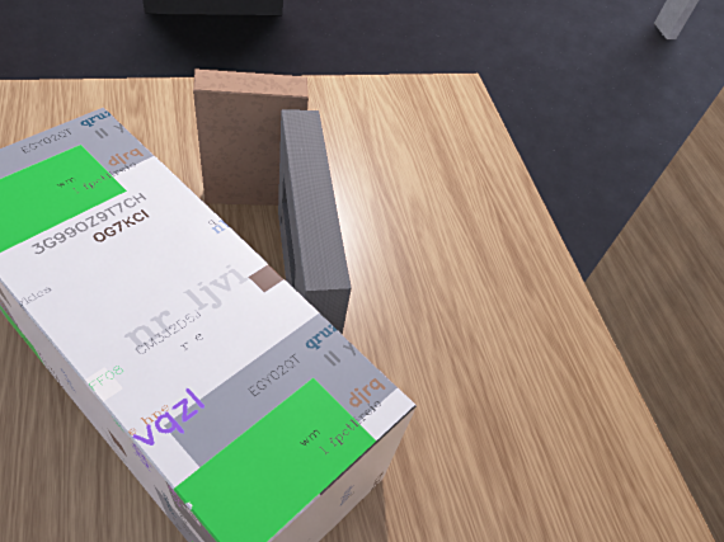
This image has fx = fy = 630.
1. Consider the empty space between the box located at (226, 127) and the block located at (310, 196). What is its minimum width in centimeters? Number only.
0.5
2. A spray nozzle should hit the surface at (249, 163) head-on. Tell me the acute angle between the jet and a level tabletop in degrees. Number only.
0
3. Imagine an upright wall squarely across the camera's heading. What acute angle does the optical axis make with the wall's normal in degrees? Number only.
52
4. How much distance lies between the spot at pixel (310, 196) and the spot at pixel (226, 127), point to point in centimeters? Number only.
9.0
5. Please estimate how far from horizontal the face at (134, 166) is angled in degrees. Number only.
0
